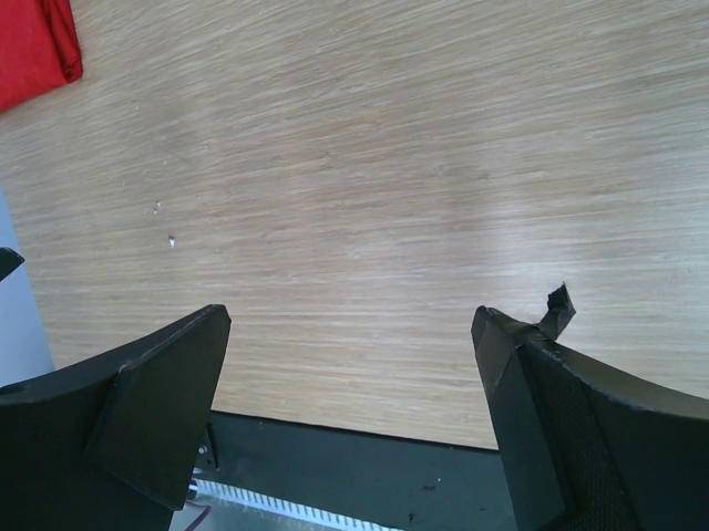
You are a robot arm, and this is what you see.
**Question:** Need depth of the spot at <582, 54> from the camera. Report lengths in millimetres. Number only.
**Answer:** 296

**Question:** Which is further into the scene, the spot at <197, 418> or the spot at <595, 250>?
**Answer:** spot at <595, 250>

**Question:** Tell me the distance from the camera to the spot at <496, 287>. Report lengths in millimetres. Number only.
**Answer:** 358

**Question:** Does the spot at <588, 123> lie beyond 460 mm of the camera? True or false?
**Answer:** false

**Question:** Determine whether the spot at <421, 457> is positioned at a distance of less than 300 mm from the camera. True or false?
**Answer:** false

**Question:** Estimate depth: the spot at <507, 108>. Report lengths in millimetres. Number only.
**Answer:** 324

